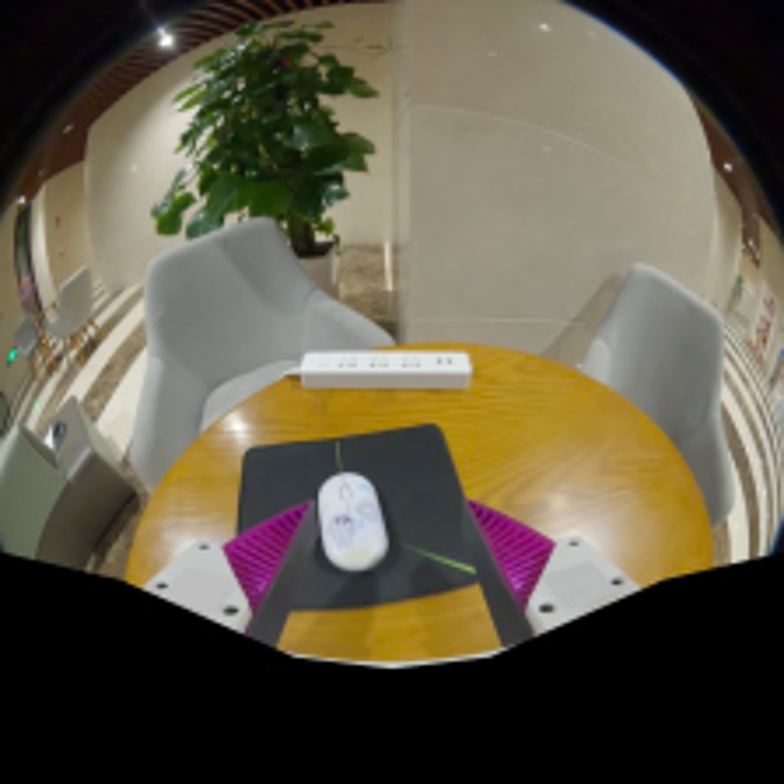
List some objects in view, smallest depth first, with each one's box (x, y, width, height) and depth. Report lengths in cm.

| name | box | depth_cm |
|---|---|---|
| white computer mouse | [318, 472, 70, 98] | 27.5 |
| black mouse pad | [238, 424, 238, 185] | 32.3 |
| white power strip | [298, 350, 174, 38] | 41.0 |
| gray chair | [130, 217, 262, 269] | 83.1 |

